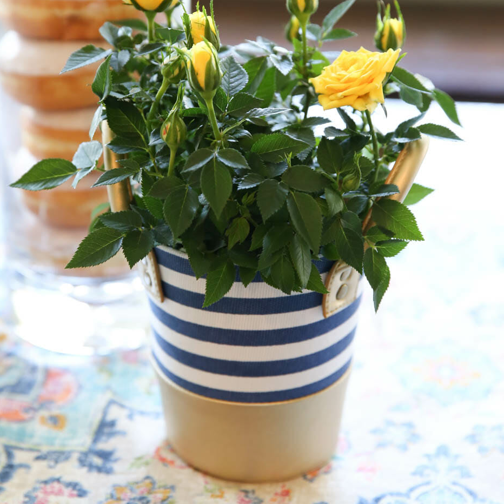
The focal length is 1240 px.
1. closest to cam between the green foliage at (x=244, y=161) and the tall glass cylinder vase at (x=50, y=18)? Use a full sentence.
Of the green foliage at (x=244, y=161) and the tall glass cylinder vase at (x=50, y=18), the lower depth value goes to the green foliage.
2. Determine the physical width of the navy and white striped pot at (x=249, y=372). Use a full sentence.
The physical width of the navy and white striped pot at (x=249, y=372) comes out to 0.111 m.
